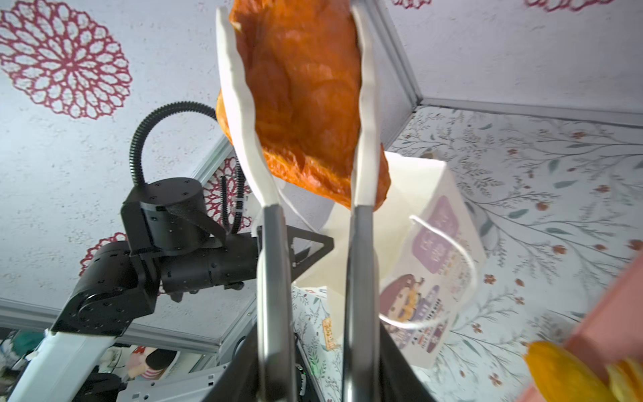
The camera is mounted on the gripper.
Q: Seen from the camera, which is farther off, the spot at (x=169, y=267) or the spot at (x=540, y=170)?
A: The spot at (x=540, y=170)
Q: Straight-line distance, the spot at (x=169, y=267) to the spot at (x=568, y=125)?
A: About 692 mm
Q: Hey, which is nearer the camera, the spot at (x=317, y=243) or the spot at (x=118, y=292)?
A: The spot at (x=118, y=292)
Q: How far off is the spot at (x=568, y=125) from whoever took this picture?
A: About 426 mm
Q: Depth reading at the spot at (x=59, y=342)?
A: About 222 mm
